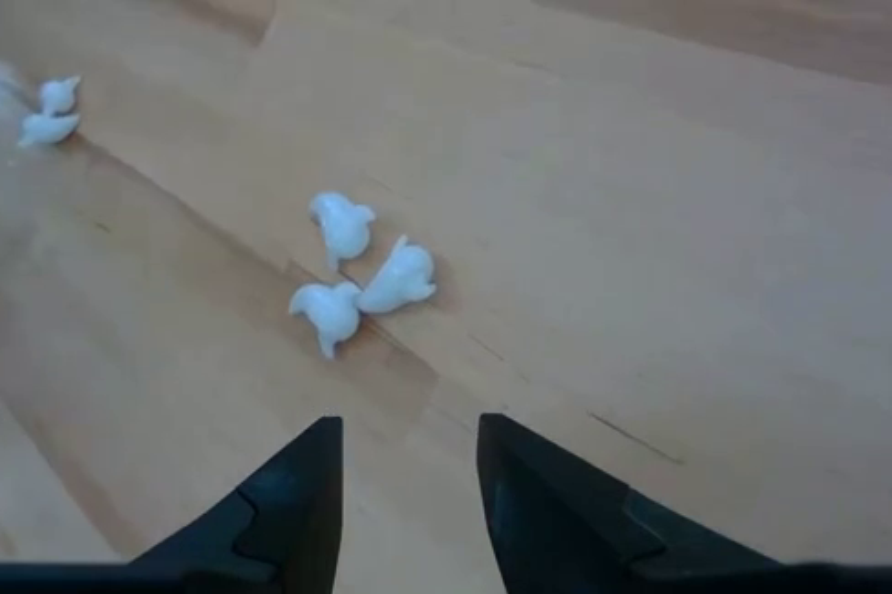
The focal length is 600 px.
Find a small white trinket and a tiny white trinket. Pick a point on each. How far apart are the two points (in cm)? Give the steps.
Small white trinket: at (320, 300), depth ≈ 19.3 cm
Tiny white trinket: at (344, 218), depth ≈ 19.3 cm
Offset in the image plane ≈ 2.8 cm
Depth offset = 19.3 − 19.3 = 0.0 cm
Distance = √(offset in the image plane² + depth offset²) = √(2.8² + 0.0²) = 2.8 cm
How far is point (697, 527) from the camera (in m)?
0.066
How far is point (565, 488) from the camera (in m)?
0.075
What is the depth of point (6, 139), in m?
0.335
